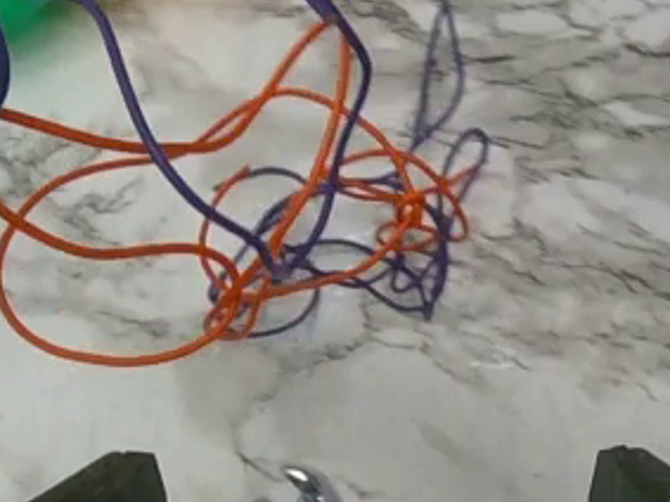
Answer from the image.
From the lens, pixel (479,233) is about 294 mm away.
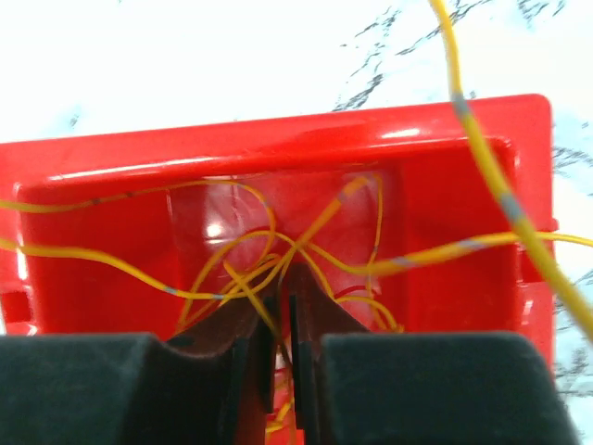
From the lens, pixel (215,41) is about 145 mm away.
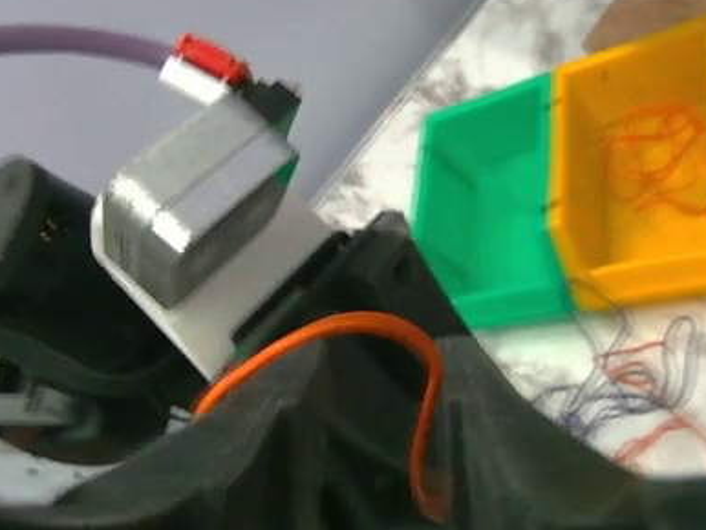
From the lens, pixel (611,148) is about 552 mm away.
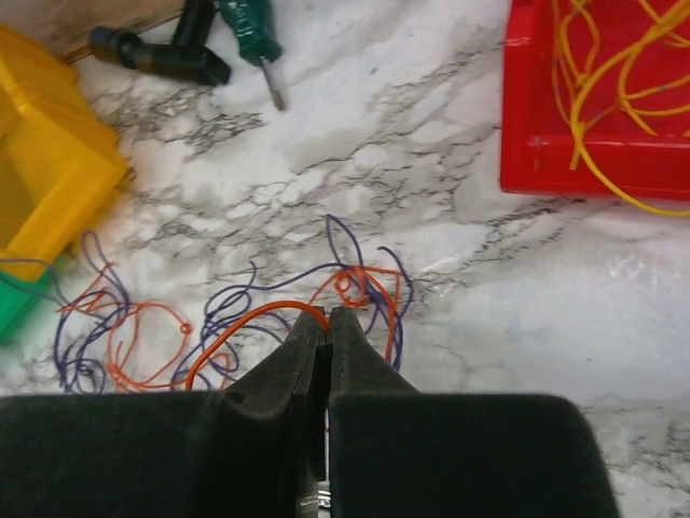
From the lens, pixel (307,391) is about 77 mm away.
